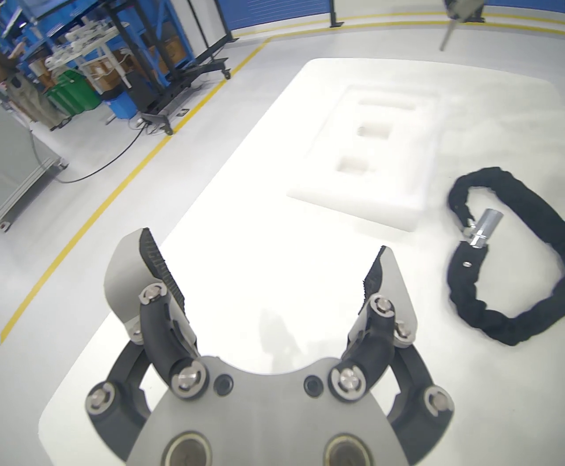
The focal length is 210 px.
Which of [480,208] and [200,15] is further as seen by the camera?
[200,15]

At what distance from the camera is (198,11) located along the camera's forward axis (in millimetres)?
2440

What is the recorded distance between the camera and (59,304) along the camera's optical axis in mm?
1161

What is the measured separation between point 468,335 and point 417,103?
37.8 cm

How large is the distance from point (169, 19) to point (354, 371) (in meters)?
3.456

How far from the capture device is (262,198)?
1.213ft

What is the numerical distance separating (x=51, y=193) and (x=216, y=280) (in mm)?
2647

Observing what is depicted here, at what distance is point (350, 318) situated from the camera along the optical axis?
0.806ft

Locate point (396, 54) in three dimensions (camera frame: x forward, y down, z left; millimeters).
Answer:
(1683, -1562, -1075)

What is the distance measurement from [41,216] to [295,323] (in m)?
2.567

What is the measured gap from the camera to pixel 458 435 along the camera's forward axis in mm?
171

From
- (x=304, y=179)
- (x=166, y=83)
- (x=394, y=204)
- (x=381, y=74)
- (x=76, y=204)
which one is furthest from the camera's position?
(x=166, y=83)

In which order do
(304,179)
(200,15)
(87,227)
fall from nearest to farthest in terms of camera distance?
1. (304,179)
2. (87,227)
3. (200,15)

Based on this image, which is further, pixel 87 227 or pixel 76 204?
pixel 76 204

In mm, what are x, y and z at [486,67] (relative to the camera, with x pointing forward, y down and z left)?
(1337, -1232, -1566)

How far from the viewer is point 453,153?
0.335 meters

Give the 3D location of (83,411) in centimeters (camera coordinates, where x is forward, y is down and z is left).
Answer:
(24.8, 22.8, 24.5)

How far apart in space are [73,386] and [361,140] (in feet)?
1.861

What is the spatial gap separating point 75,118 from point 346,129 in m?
4.483

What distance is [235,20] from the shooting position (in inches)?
107.03

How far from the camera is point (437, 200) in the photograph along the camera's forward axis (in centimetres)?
29.9

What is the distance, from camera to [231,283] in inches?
11.81

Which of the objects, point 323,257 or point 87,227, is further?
point 87,227
